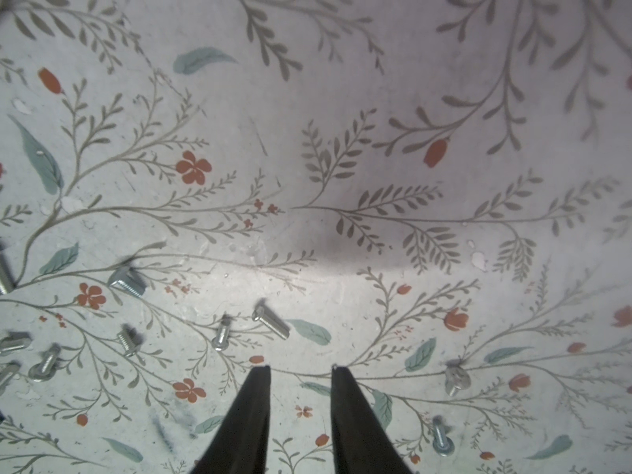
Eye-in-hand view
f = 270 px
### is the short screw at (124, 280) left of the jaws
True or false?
true

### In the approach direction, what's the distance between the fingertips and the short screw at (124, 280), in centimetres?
4.1 centimetres

